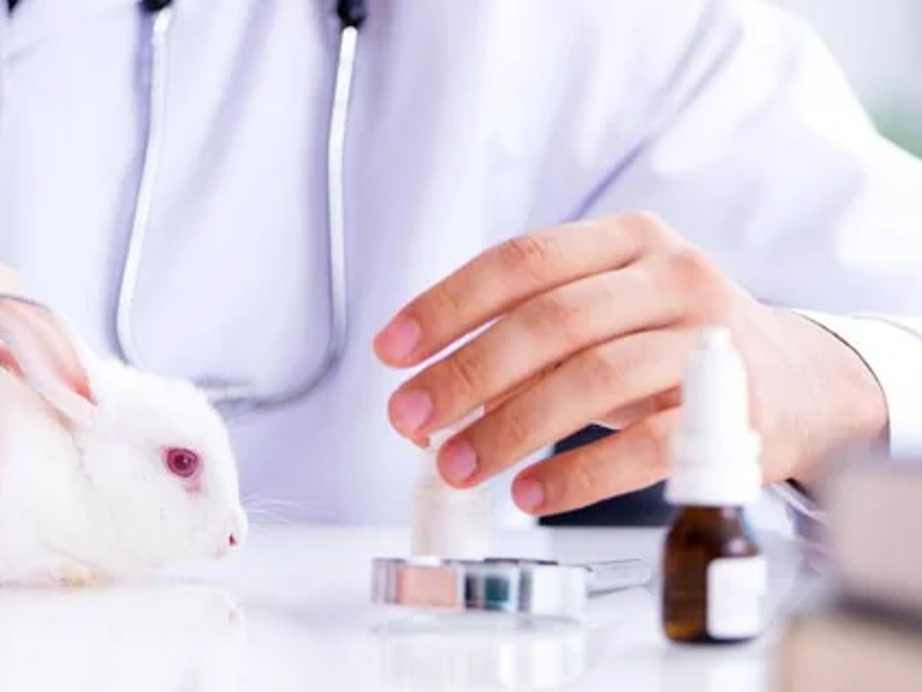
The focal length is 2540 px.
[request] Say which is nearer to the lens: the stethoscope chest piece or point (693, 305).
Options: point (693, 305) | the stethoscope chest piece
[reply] the stethoscope chest piece
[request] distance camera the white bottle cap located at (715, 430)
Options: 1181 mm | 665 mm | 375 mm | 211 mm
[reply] 665 mm
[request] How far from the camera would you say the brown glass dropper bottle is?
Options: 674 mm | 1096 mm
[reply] 674 mm
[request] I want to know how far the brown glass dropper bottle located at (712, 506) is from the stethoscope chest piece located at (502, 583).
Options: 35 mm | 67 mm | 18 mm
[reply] 67 mm
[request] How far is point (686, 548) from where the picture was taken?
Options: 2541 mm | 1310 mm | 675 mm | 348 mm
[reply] 675 mm
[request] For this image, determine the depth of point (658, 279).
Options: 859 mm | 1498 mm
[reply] 859 mm
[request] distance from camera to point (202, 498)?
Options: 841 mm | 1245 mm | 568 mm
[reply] 841 mm
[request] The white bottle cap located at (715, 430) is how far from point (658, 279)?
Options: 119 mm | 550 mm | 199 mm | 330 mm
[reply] 199 mm
